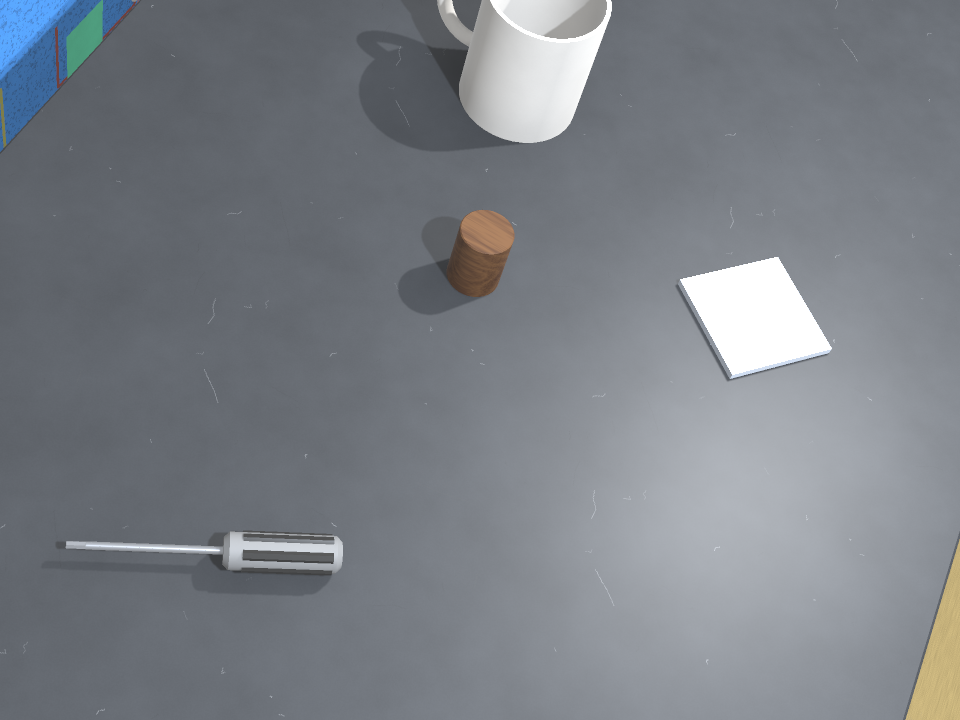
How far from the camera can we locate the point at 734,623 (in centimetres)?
87.3

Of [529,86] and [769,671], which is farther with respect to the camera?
[529,86]

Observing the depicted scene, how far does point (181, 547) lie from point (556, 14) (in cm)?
44.9

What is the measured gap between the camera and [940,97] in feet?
3.758

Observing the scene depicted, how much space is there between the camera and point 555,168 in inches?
40.62

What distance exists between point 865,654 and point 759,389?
0.580 feet

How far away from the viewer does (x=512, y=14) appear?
1045 mm

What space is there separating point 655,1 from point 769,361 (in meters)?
0.316

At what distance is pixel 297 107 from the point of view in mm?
1016

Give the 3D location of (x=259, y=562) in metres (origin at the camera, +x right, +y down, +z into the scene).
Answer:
(-0.115, 0.106, 0.818)

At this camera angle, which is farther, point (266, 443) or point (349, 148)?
point (349, 148)

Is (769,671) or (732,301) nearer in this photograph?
(769,671)

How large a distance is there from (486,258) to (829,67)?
36.2cm

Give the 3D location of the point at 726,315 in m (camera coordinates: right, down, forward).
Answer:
(0.156, -0.028, 0.986)

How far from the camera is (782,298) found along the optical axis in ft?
3.291

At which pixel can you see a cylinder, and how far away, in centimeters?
(480, 253), 92.4 centimeters

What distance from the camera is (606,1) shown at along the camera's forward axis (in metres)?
0.991

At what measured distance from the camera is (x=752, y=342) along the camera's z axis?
0.979m
